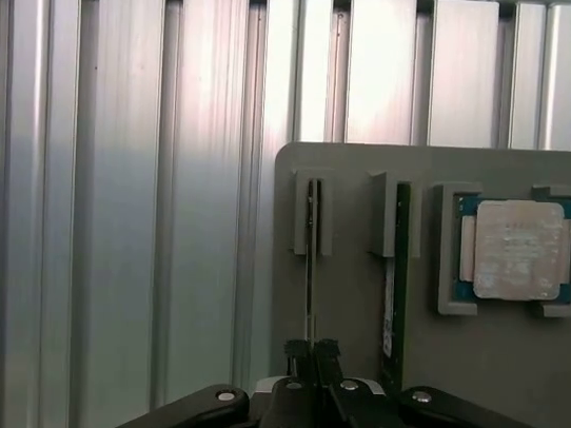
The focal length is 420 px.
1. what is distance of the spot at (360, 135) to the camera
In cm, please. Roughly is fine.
20 cm
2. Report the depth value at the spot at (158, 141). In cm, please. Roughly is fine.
20 cm
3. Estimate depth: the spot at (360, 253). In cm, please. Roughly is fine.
19 cm
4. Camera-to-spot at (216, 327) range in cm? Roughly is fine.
20 cm
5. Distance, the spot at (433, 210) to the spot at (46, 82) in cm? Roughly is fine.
19 cm
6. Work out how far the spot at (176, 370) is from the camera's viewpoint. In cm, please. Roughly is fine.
20 cm
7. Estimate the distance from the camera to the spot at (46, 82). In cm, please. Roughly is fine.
20 cm
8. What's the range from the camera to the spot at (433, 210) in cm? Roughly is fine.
19 cm
